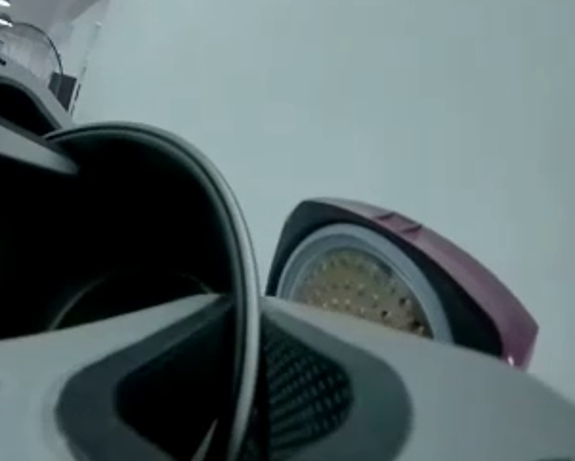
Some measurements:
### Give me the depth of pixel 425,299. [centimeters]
Around 17.8 cm.

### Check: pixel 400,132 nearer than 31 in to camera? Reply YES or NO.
YES

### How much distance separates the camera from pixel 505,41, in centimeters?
Somewhere near 24.1 cm.

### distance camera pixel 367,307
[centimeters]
I'd estimate 23.4 cm.

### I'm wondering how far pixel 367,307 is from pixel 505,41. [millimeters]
Around 317 mm.

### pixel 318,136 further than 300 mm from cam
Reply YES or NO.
YES

